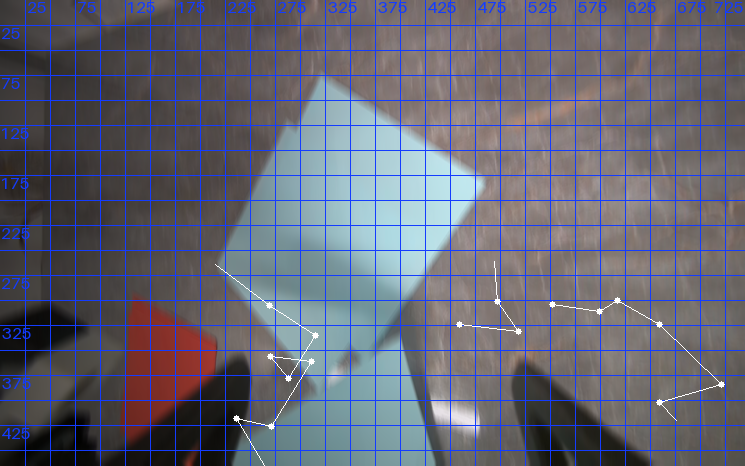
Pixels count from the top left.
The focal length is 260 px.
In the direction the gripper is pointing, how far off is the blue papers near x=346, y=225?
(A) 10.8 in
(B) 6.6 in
B
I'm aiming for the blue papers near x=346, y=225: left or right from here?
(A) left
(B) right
A
